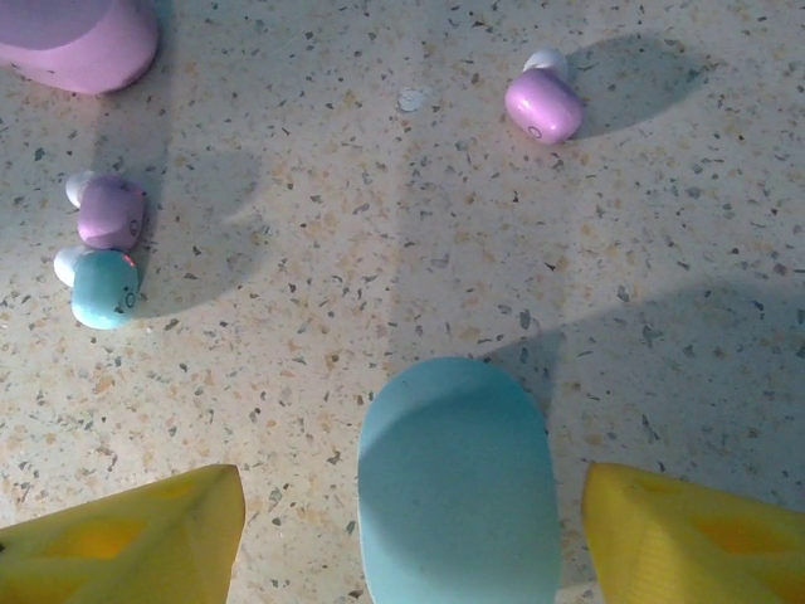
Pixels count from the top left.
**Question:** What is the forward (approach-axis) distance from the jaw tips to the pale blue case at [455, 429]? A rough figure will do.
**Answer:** 1 centimeter

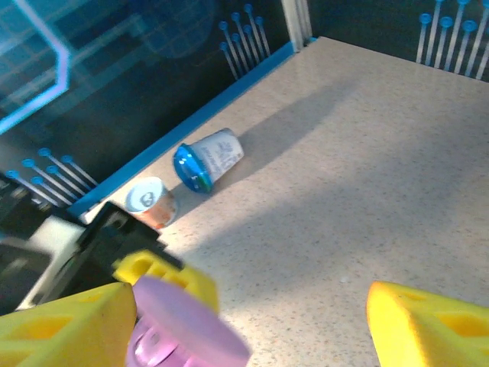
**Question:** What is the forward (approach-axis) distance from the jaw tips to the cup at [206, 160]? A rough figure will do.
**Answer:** 41 centimeters

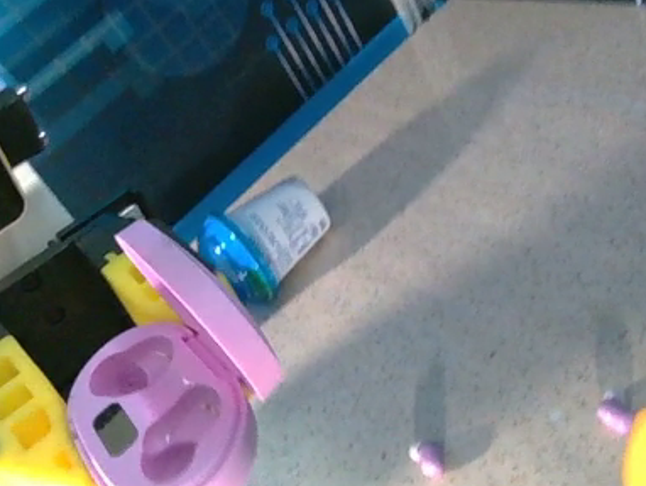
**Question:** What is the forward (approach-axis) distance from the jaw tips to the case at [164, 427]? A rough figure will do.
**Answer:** 5 centimeters

